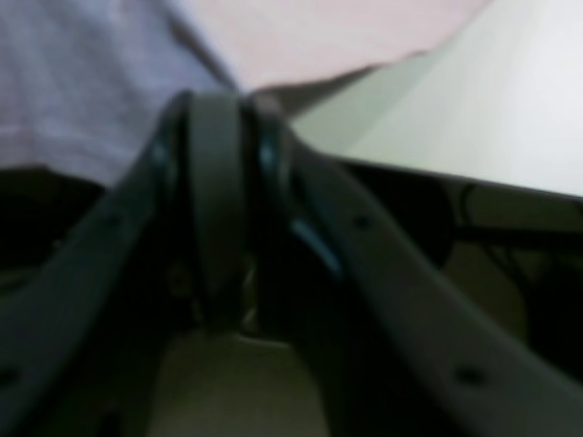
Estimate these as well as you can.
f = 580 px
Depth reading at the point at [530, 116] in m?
The depth is 0.224 m.
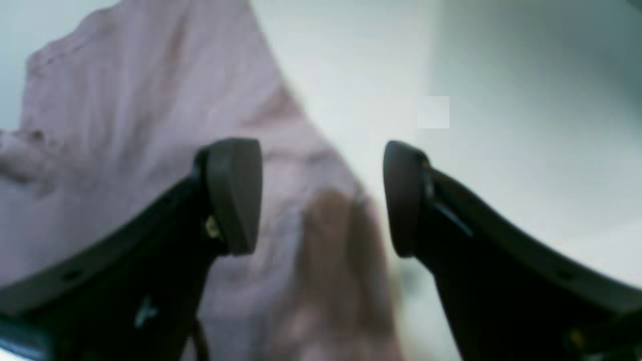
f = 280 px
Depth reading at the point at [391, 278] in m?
The depth is 0.138 m.
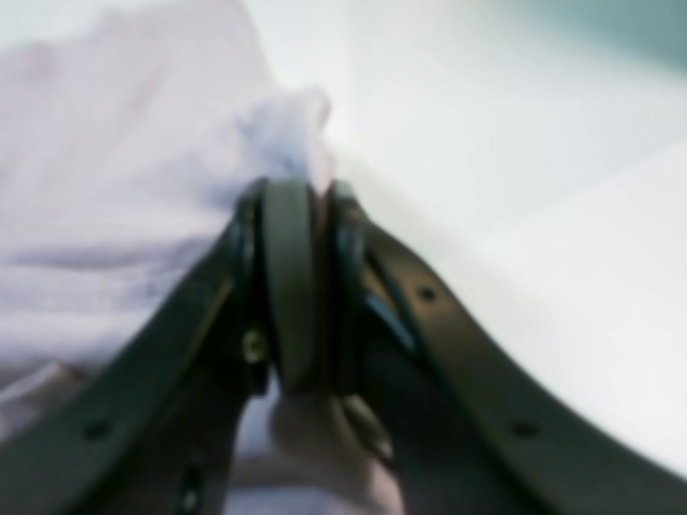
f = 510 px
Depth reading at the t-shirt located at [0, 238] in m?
The depth is 0.168 m.
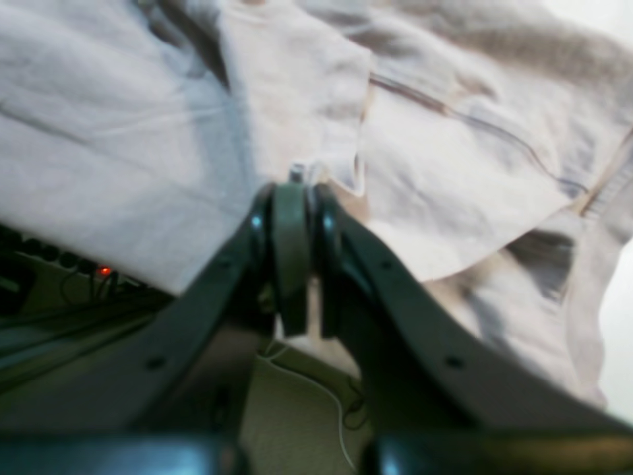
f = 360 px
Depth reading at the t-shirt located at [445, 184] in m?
The depth is 0.157 m.
